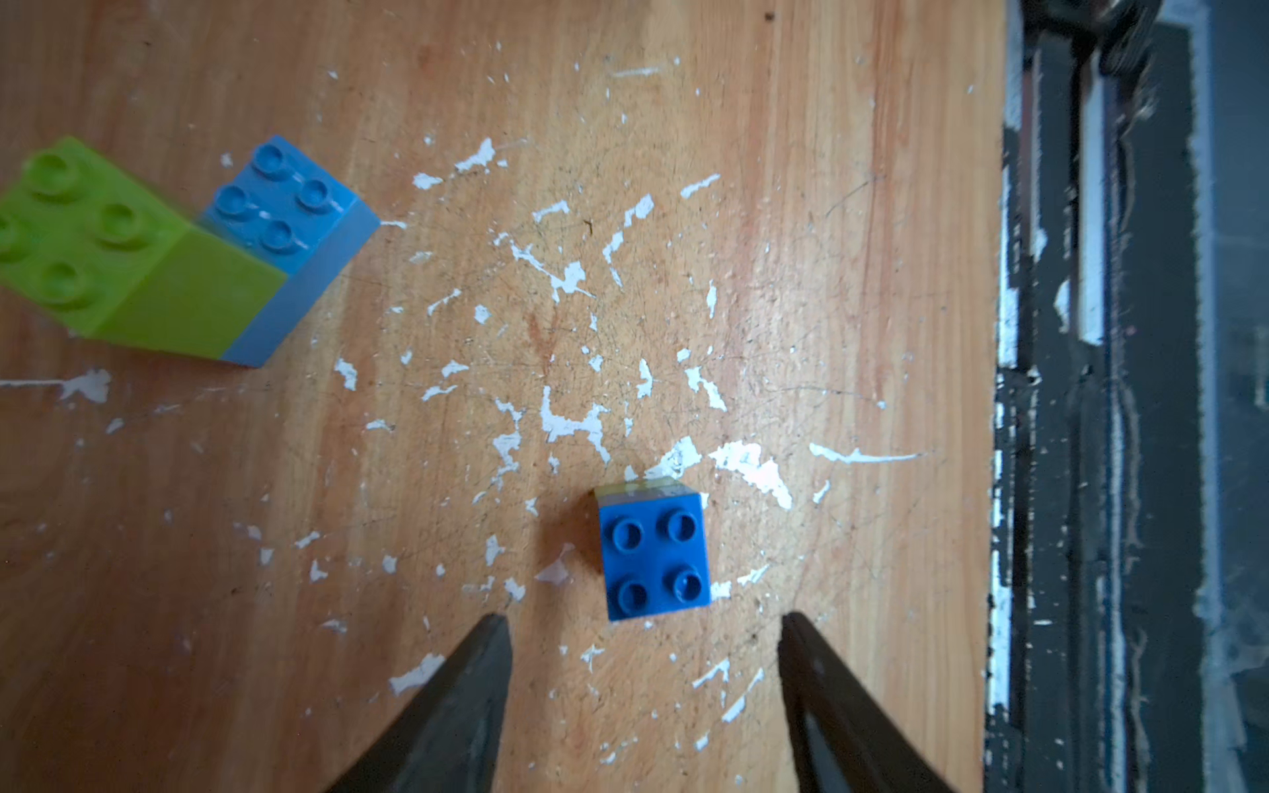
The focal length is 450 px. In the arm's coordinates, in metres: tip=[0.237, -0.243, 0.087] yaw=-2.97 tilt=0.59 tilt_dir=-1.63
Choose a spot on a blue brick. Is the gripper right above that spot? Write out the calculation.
Blue brick: pixel (652, 552)
Going straight down, the gripper lands at: (625, 584)
Gap right in the image ≈ 0.008 m
Gap up in the image ≈ 0.007 m
Image right, in the arm's axes = (cos(yaw), sin(yaw)) = (cos(-2.97), sin(-2.97)) = (-0.985, -0.171)
Image up, in the arm's axes = (-sin(yaw), cos(yaw)) = (0.171, -0.985)
Move = gap right × image right + gap up × image up = 0.008 × (-0.985, -0.171) + 0.007 × (0.171, -0.985) = (-0.007, -0.008) m
Goal = tip + move = (0.237, -0.243) + (-0.007, -0.008) = (0.230, -0.251) m
Length of the move = √((-0.007)² + (-0.008)²) = 0.011 m
Lined up (within 0.02 m)? 0.011 < 0.02, so yes
